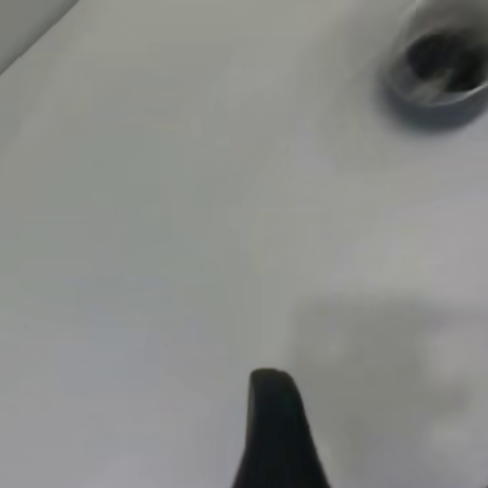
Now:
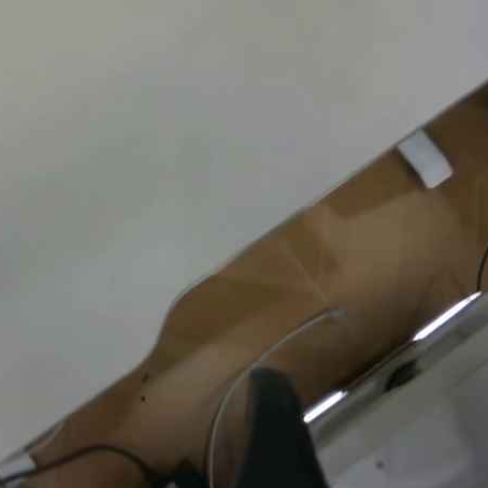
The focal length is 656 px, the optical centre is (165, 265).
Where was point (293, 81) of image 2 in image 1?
out of view
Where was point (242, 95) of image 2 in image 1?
out of view
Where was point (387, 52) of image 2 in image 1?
out of view
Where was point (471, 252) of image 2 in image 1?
out of view
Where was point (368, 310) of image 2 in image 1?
out of view
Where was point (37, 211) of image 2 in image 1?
[358, 423]
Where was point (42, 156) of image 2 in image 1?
[358, 375]
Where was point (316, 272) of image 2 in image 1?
out of view
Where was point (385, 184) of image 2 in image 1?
out of view
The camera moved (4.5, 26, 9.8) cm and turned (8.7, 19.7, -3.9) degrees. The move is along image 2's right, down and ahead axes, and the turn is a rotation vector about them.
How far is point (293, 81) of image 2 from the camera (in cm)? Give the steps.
Match in image 1: out of view, so can't triangulate
Estimated depth ≈ 47.8 cm
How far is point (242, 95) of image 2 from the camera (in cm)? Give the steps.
Match in image 1: out of view, so can't triangulate
Estimated depth ≈ 47.5 cm
